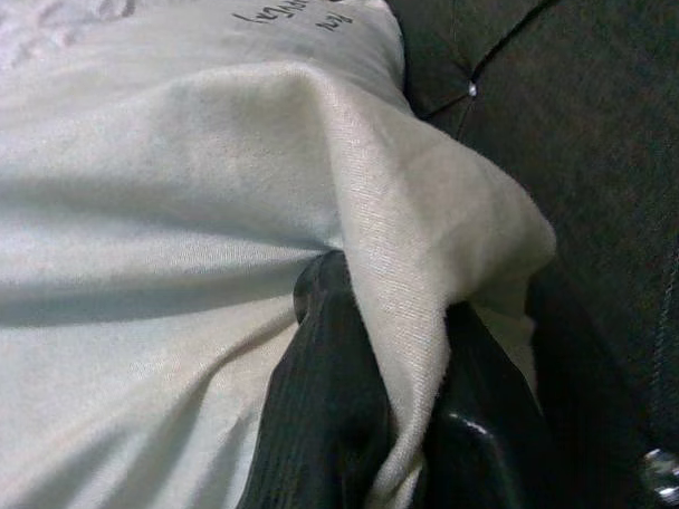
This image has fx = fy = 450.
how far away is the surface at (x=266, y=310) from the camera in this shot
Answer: 4.1 inches
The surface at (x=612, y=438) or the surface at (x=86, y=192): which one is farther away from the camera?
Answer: The surface at (x=612, y=438)
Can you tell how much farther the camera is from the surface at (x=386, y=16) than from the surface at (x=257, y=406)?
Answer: 12.5 inches
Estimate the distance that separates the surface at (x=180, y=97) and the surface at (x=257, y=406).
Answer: 2.5 inches
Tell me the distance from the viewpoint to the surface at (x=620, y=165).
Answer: 7.0 inches
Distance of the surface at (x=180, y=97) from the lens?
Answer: 3.5 inches
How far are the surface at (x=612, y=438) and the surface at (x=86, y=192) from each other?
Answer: 7.7 inches
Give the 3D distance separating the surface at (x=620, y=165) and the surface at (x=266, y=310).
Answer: 6.1 inches
